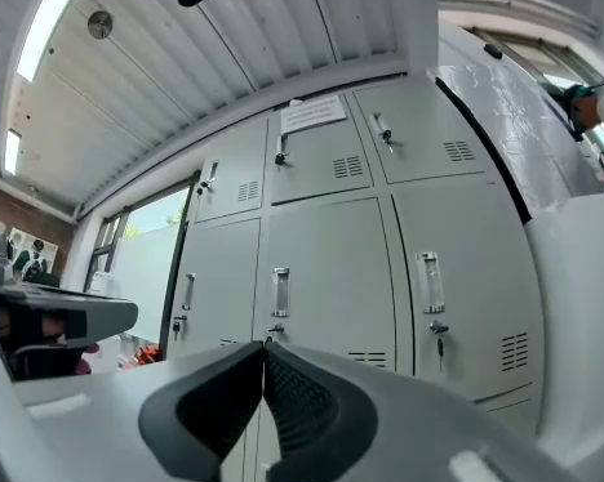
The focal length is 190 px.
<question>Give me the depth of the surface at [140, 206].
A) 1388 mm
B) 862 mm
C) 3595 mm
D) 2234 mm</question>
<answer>D)</answer>
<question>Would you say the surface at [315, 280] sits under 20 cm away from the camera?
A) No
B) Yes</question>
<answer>A)</answer>
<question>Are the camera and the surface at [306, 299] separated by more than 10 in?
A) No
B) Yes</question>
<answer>B)</answer>
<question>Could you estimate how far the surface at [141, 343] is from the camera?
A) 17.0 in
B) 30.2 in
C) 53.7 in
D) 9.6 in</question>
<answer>C)</answer>
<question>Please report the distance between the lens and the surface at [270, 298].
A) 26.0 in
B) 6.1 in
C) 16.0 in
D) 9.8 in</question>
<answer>C)</answer>
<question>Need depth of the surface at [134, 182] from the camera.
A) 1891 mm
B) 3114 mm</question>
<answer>A)</answer>
